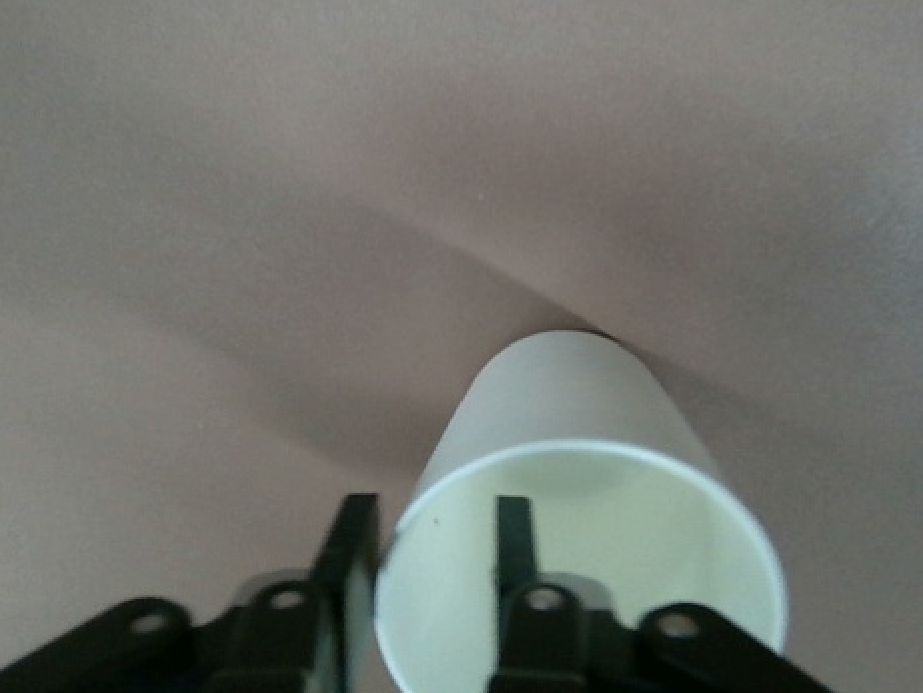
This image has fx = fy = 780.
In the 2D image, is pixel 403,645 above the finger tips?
no
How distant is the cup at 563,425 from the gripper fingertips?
5 centimeters
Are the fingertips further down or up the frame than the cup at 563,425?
down
